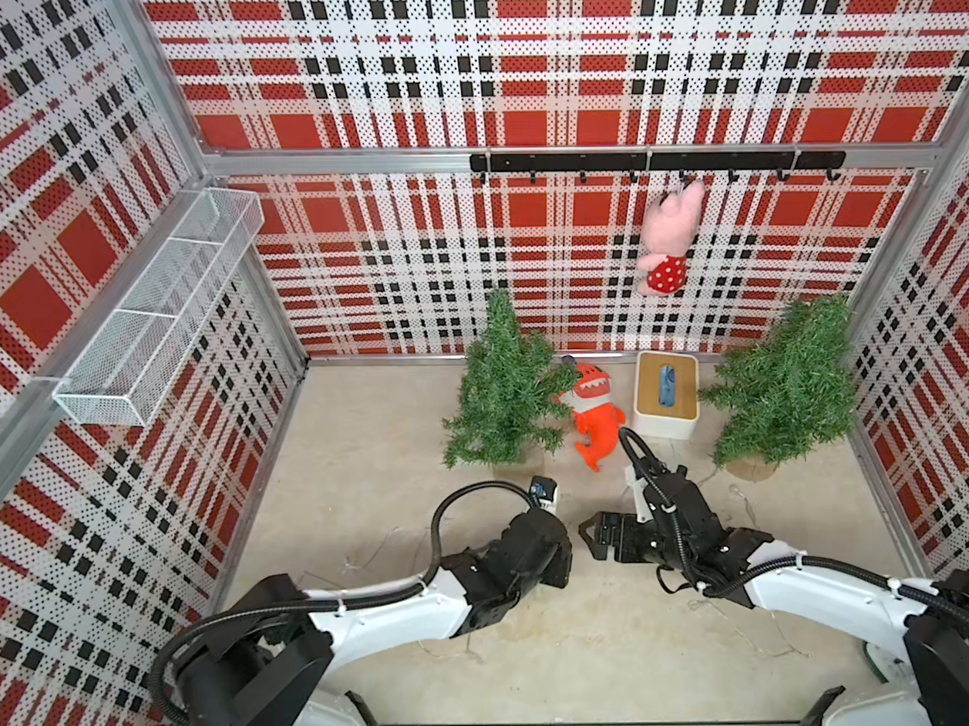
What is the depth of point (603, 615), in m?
0.875
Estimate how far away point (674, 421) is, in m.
1.072
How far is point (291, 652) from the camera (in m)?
0.432
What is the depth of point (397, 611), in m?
0.524
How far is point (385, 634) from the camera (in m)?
0.513
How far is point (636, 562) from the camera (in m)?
0.772
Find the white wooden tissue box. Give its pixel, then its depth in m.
(667, 405), 1.089 m
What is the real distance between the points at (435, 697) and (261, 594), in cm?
45.1
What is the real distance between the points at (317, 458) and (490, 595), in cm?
60.0
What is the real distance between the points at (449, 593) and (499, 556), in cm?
9.4
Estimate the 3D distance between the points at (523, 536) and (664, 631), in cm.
36.5
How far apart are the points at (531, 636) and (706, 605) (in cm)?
27.7
